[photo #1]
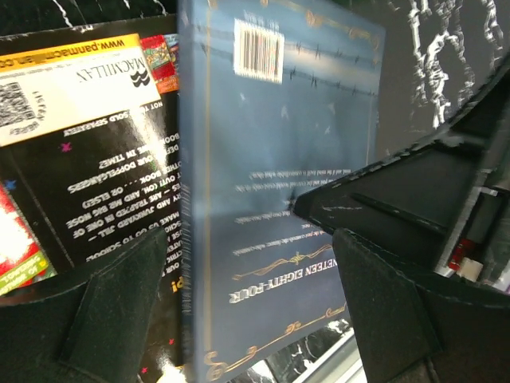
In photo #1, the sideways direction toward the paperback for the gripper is left.
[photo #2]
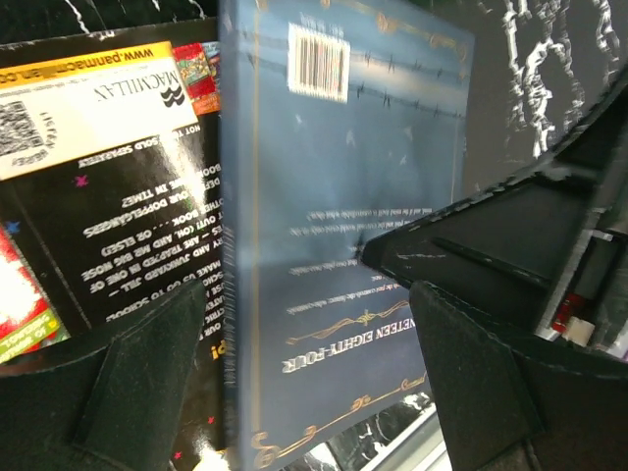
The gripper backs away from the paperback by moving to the right.
